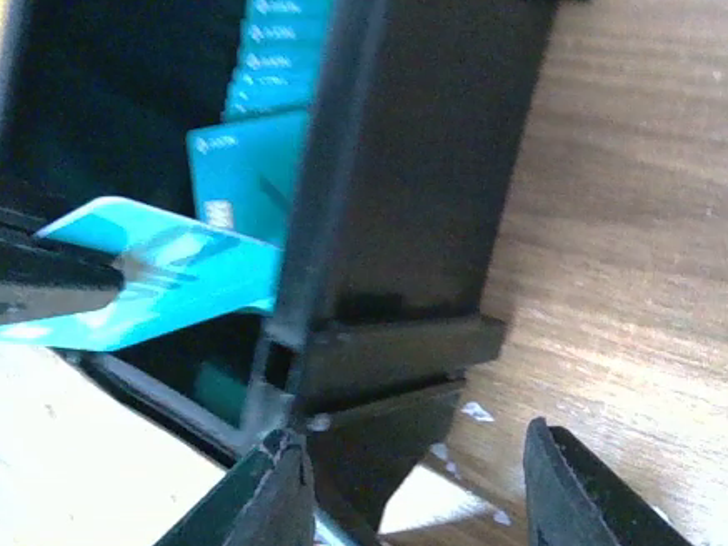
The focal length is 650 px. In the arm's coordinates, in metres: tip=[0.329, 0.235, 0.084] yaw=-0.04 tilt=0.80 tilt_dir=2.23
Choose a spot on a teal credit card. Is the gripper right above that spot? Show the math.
Teal credit card: at (192, 272)
Where the gripper would land: (585, 409)
Gap right in the picture ~ -0.048 m
Gap up in the picture ~ 0.030 m
Picture right, in the arm's axes = (cos(yaw), sin(yaw)) = (cos(-0.04), sin(-0.04)) = (0.999, -0.040)
Picture up, in the arm's axes = (-sin(yaw), cos(yaw)) = (0.040, 0.999)
Move = gap right * picture right + gap up * picture up = -0.048 * (0.999, -0.040) + 0.030 * (0.040, 0.999) = (-0.047, 0.032) m
New position = tip + move = (0.329, 0.235) + (-0.047, 0.032) = (0.282, 0.267) m
Distance to move = sqrt((-0.047)**2 + 0.032**2) = 0.057 m
Lined up (within 0.02 m)? 0.057 >= 0.02, so no
